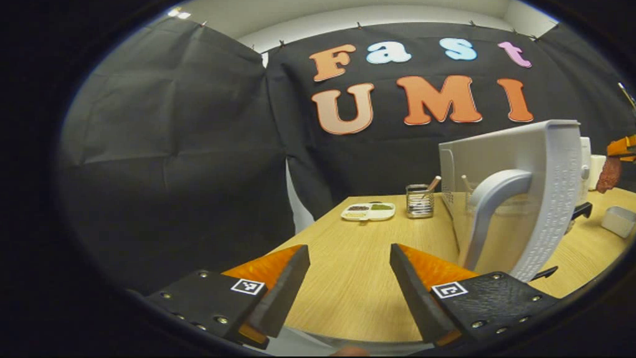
The distance between the lens and the surface at (302, 55) is 40.2 inches.
The distance between the lens and the surface at (247, 160) is 39.1 inches.
The distance between the lens and the divided white tray @ (368, 211) is 25.0 inches.
The distance between the lens and the surface at (430, 282) is 3.2 inches.
The distance between the lens and the surface at (370, 226) is 21.2 inches.
